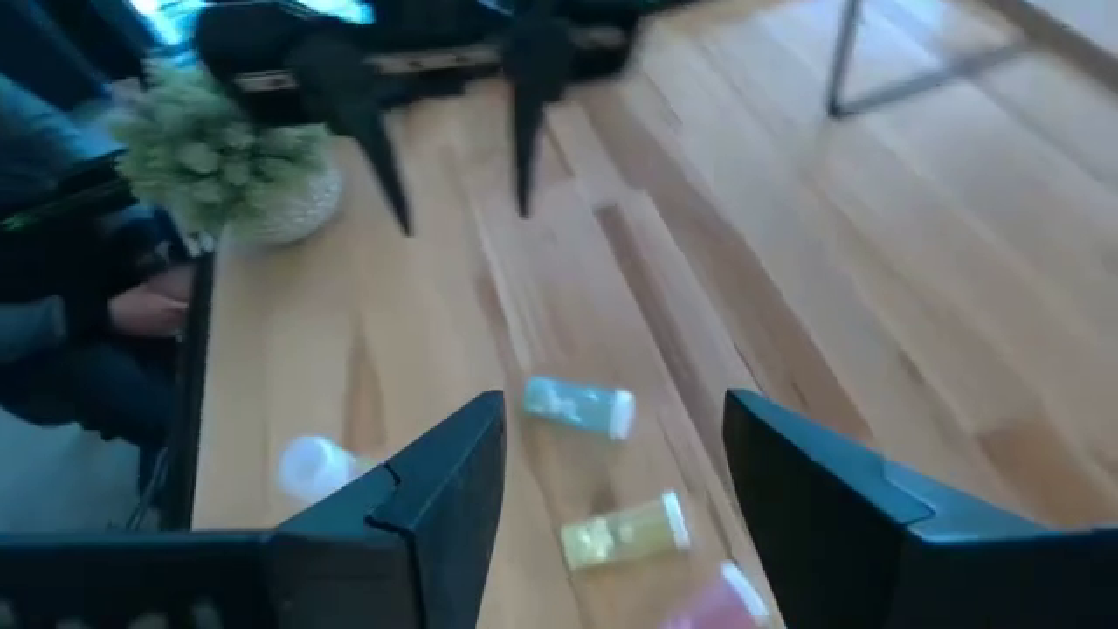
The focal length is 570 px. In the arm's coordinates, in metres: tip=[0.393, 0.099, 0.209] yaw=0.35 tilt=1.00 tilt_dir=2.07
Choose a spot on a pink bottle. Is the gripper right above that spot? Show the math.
Pink bottle: pixel (727, 605)
Going straight down, the gripper lands at: (685, 601)
Offset right in the image ≈ 0.021 m
Offset up in the image ≈ -0.002 m
Image right, in the arm's axes = (cos(yaw), sin(yaw)) = (cos(0.35), sin(0.35)) = (0.939, 0.343)
Image up, in the arm's axes = (-sin(yaw), cos(yaw)) = (-0.343, 0.939)
Move = offset right * image right + offset up * image up = 0.021 * (0.939, 0.343) + (-0.002) * (-0.343, 0.939) = (0.020, 0.005) m
Target = tip + move = (0.393, 0.099) + (0.020, 0.005) = (0.413, 0.104) m
Distance to move = sqrt(0.020^2 + 0.005^2) = 0.021 m
Lined up (within 0.02 m)? 0.021 >= 0.02, so no
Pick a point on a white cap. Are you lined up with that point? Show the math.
White cap: pixel (317, 463)
Going straight down, the gripper lands at: (685, 601)
Offset right in the image ≈ -0.179 m
Offset up in the image ≈ 0.059 m
Image right, in the arm's axes = (cos(yaw), sin(yaw)) = (cos(0.35), sin(0.35)) = (0.939, 0.343)
Image up, in the arm's axes = (-sin(yaw), cos(yaw)) = (-0.343, 0.939)
Move = offset right * image right + offset up * image up = -0.179 * (0.939, 0.343) + 0.059 * (-0.343, 0.939) = (-0.188, -0.006) m
Target = tip + move = (0.393, 0.099) + (-0.188, -0.006) = (0.205, 0.093) m
Distance to move = sqrt((-0.188)^2 + (-0.006)^2) = 0.188 m
Lined up (within 0.02 m)? 0.188 >= 0.02, so no
